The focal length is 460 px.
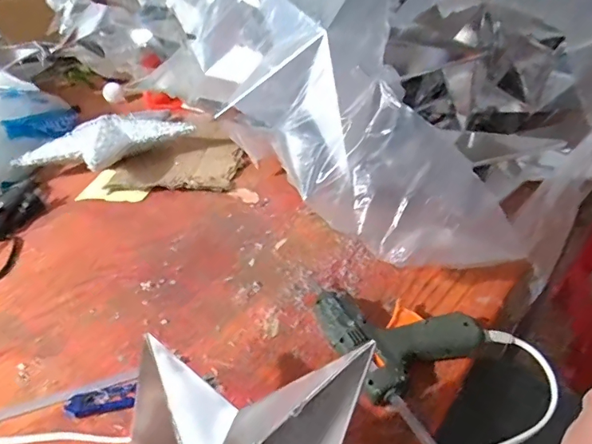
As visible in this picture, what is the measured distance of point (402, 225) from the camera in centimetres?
39.4

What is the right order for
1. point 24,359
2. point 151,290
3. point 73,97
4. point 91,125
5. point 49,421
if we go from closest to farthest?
point 49,421 → point 24,359 → point 151,290 → point 91,125 → point 73,97

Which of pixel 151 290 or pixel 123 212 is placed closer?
pixel 151 290

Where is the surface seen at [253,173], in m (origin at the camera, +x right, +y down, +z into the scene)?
(-0.059, -0.066, 0.634)

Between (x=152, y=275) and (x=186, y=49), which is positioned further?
(x=186, y=49)

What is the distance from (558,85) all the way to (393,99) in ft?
0.95

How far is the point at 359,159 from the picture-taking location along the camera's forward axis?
0.41 m

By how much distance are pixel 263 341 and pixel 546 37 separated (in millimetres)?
447

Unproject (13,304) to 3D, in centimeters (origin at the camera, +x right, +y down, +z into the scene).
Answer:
(-28.8, 8.4, 46.9)

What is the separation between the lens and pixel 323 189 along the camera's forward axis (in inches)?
17.13

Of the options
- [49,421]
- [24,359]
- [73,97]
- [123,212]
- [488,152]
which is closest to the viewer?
[49,421]

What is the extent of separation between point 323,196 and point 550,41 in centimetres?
33.1

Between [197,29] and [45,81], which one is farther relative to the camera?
[45,81]

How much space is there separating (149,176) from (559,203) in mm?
538

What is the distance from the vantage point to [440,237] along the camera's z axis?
15.75 inches

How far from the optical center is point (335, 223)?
1.432 ft

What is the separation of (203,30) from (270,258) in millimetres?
273

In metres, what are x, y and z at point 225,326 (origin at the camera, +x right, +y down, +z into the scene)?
(-0.066, 0.097, 0.432)

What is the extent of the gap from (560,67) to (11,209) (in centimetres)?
69.3

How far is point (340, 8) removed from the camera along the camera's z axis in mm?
425

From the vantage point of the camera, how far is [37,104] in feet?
2.38

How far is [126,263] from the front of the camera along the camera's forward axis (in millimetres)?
509

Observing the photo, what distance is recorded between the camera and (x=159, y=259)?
1.680 feet
